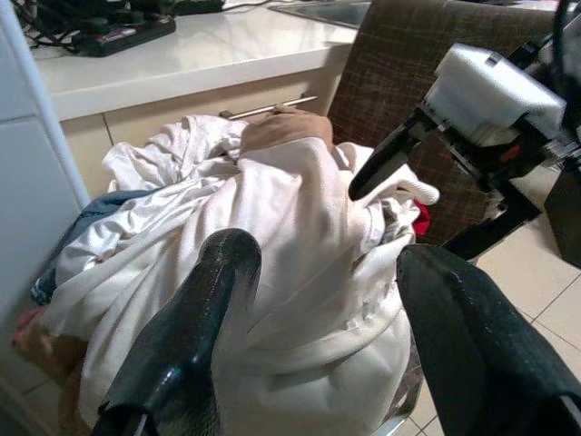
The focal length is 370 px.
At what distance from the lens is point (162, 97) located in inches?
22.20

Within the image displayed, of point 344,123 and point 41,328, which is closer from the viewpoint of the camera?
point 41,328

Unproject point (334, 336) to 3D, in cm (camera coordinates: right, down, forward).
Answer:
(3.7, 10.4, 33.3)

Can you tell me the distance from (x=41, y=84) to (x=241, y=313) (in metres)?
0.28

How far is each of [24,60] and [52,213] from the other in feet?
0.41

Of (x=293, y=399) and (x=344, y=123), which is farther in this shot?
(x=344, y=123)

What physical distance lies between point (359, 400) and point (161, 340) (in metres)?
0.35

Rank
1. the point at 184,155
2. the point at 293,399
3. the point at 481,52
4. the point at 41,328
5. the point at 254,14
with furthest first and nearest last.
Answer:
the point at 254,14
the point at 184,155
the point at 293,399
the point at 41,328
the point at 481,52

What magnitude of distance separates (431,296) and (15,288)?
1.235 feet

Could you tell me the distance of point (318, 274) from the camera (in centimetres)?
30.7

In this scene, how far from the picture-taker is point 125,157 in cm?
43.1

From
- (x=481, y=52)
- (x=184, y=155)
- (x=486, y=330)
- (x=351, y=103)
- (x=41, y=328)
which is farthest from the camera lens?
(x=351, y=103)

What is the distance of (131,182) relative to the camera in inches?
16.25

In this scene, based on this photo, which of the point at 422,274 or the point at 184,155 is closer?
the point at 422,274

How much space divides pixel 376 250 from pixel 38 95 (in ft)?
1.00

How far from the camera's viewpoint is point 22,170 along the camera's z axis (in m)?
0.28

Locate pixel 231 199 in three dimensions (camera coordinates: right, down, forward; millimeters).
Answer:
(-50, -18, 299)

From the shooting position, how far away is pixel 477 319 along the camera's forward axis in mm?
64

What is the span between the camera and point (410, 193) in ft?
1.40

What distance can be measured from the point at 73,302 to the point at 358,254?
0.23 metres

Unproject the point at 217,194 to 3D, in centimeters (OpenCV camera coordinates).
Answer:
(-6.2, -2.2, 30.1)

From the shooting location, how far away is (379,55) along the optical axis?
2.039 feet

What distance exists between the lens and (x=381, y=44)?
612mm
